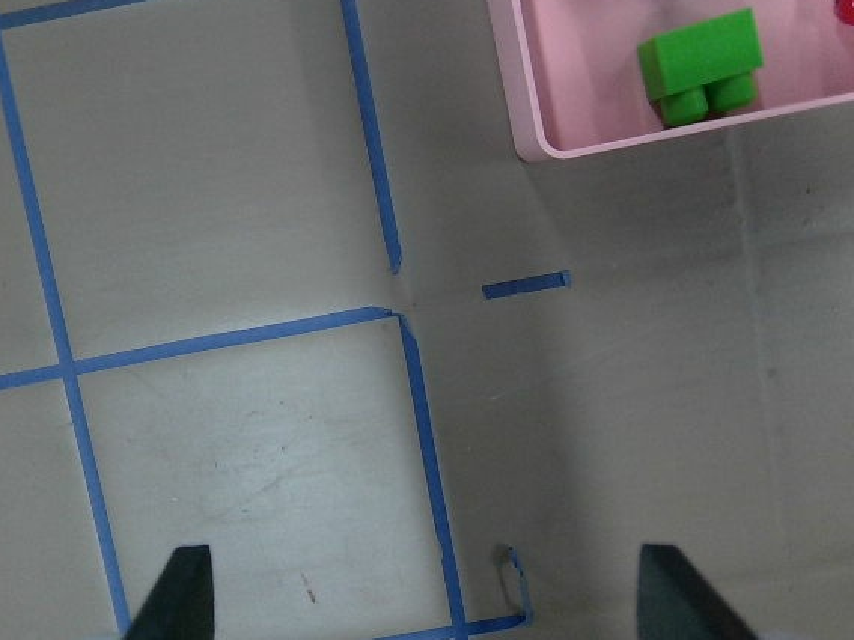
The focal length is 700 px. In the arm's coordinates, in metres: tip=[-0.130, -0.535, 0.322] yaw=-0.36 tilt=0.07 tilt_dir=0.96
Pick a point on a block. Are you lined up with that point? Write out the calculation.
Block: pixel (698, 68)
Where the gripper would land: (389, 367)
Error right in the picture ≈ 0.197 m
Error up in the picture ≈ 0.190 m
Picture right, in the arm's axes = (cos(yaw), sin(yaw)) = (cos(-0.36), sin(-0.36)) = (0.936, -0.352)
Picture up, in the arm's axes = (-sin(yaw), cos(yaw)) = (0.352, 0.936)
Move = error right × picture right + error up × picture up = 0.197 × (0.936, -0.352) + 0.190 × (0.352, 0.936) = (0.251, 0.108) m
Goal = tip + move = (-0.130, -0.535) + (0.251, 0.108) = (0.121, -0.427) m
Length of the move = √(0.251² + 0.108²) = 0.273 m
Lined up (within 0.02 m)? 0.273 ≥ 0.02, so no
